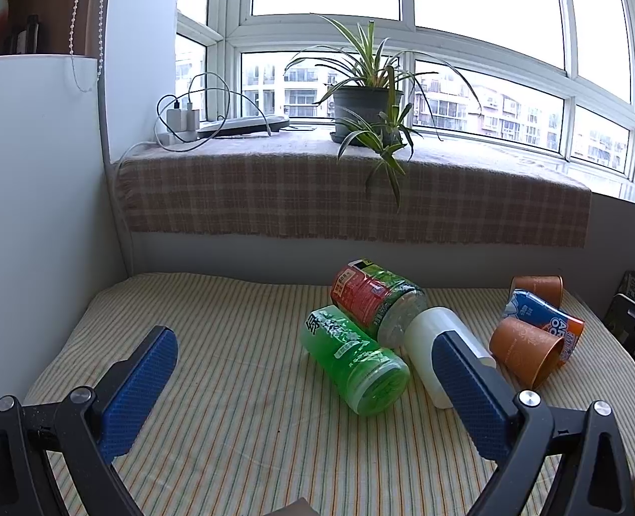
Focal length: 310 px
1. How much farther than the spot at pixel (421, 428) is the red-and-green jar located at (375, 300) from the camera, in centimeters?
7.5 centimeters
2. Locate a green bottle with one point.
(354, 360)
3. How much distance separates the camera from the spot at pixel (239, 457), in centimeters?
22.6 centimeters
